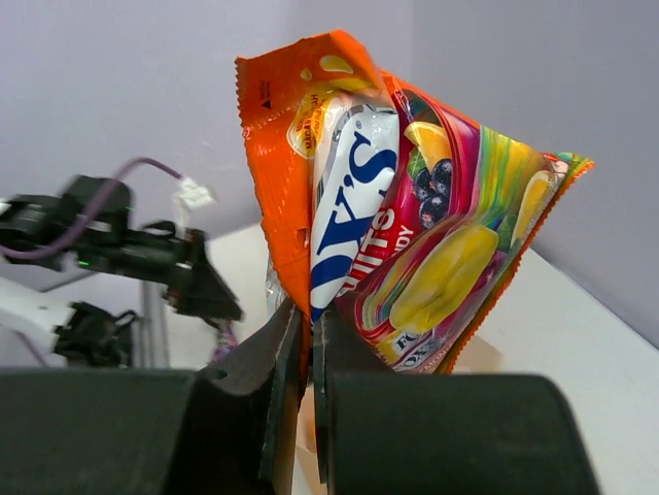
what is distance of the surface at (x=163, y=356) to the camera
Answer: Close to 28.2 inches.
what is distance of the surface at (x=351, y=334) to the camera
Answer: The surface at (x=351, y=334) sits about 3.9 inches away.
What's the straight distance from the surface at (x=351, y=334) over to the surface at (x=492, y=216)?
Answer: 2.9 inches or so.
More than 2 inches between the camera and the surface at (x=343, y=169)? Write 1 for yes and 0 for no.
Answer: 1
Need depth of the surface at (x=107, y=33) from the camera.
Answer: About 26.8 inches from the camera.
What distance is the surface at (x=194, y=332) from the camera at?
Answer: The surface at (x=194, y=332) sits about 29.4 inches away.
